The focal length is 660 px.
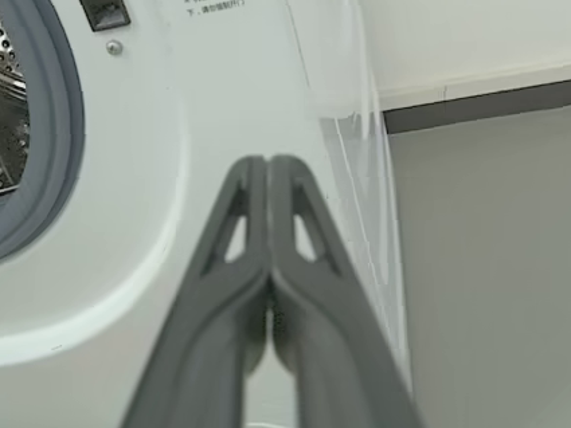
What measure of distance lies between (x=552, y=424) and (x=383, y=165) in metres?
0.324

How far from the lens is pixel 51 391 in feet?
1.770

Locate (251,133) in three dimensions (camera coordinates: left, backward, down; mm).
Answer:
(19, -363, -45)

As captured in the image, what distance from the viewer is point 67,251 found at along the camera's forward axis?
467mm

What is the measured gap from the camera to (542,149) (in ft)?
3.087

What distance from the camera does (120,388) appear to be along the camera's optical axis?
0.506 m

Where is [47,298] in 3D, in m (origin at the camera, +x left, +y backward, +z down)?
(0.179, -0.499, 0.062)

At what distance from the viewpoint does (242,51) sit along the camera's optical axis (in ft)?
1.088

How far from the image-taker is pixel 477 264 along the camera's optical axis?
810 millimetres

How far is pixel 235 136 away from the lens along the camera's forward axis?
364 millimetres

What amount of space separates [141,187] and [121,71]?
8.2 cm

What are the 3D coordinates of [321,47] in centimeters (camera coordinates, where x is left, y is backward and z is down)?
(-2.2, -40.5, -10.4)

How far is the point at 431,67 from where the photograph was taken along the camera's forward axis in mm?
987

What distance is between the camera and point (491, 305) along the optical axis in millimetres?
762

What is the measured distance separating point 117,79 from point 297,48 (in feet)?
0.363
